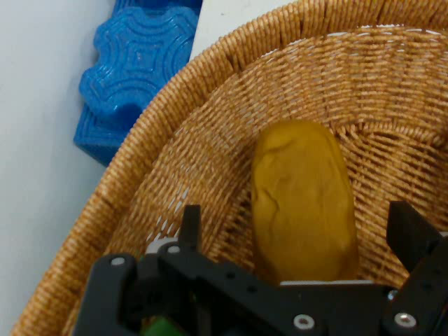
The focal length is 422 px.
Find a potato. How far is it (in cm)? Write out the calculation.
Location: (302, 199)
Edges: (251, 204), (353, 198)
Size in the image = √((353 - 251)² + (204 - 198)²) = 102 px
Actual size ≈ 4.8 cm
Distance from the camera = focal length × actual size / size in the image = 422 × 4.8 / 102 = 19.9 cm
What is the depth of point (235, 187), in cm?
25.9
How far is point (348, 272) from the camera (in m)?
0.19
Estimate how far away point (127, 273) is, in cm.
12.3
